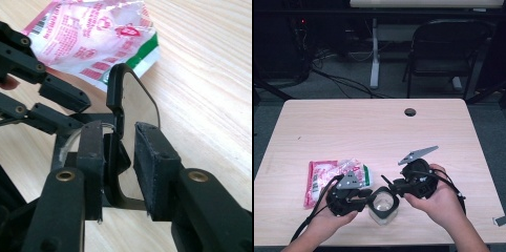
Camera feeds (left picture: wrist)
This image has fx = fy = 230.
Checking: how far is the surface at column 228, row 170 from my camera right now? Answer: 246 mm.
what depth is the bag at column 92, row 36 at Answer: 264 mm.
Which lies at the greater depth: the surface at column 97, row 104 or the upright lid at column 114, row 89? Answer: The surface at column 97, row 104.
Taking the surface at column 177, row 170 as the closer one, how much farther is the surface at column 44, row 42? Answer: 218 mm.
distance from the upright lid at column 114, row 89 to the bag at column 92, row 36? Answer: 167 mm.
How far from the camera would you say the surface at column 182, row 109 is? Answer: 273 mm.
I'd like the distance from the camera to the surface at column 81, row 30. Answer: 270 mm.
Compute the depth of the surface at column 234, row 67 in camera coordinates. Answer: 285 mm.
